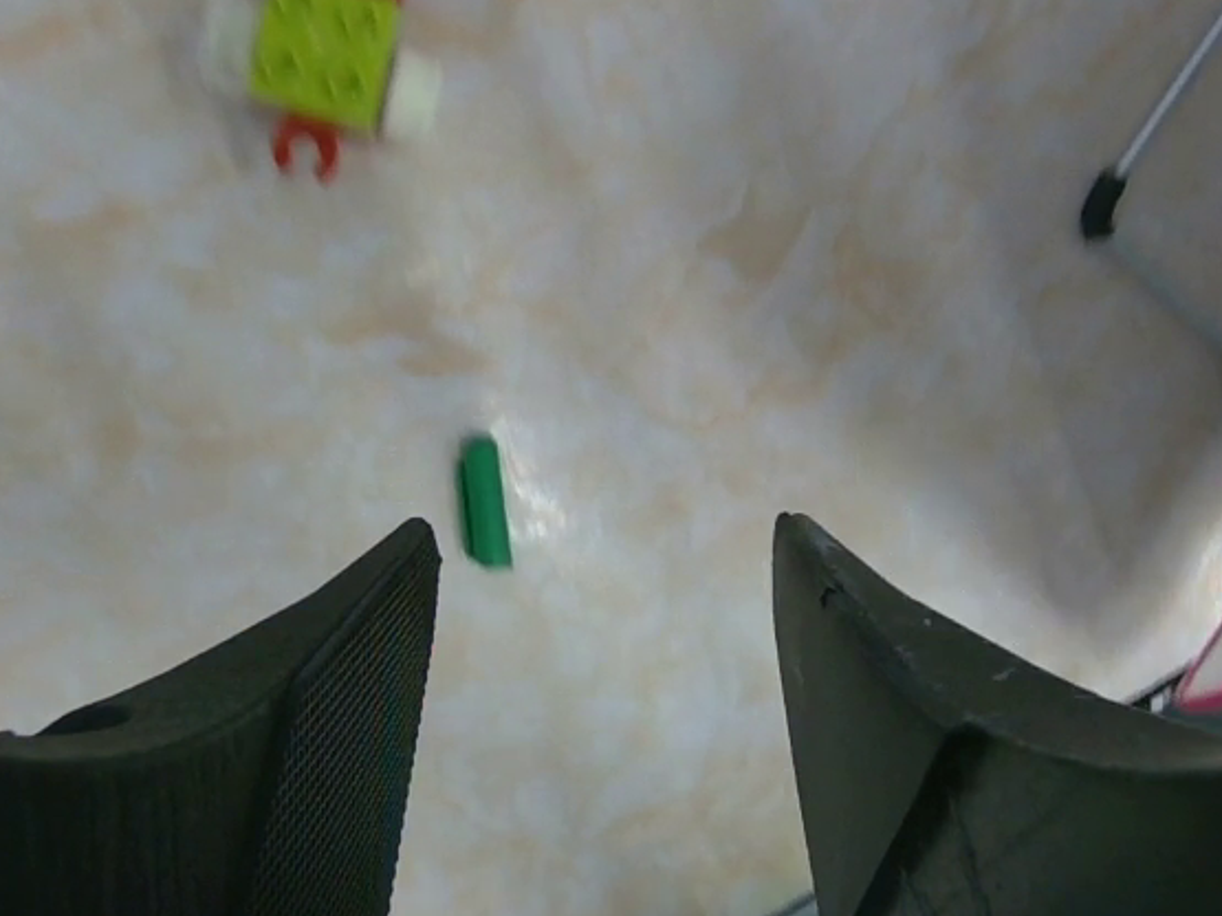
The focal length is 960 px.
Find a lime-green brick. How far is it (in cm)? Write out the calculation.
Location: (326, 20)
Edge pixels: (258, 29), (390, 61)
Size in pixels = √((390 - 258)² + (61 - 29)²) = 136 px
Physical size ≈ 3.2 cm
Distance = focal length × physical size / size in pixels = 960 × 3.2 / 136 = 22.6 cm
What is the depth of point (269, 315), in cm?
28.5
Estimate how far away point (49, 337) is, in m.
0.271
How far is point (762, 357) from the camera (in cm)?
32.9
